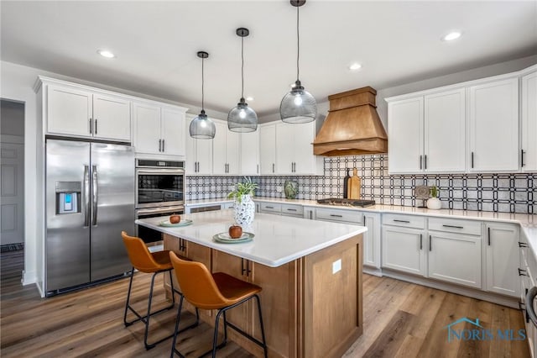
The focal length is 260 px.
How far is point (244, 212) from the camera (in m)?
2.293
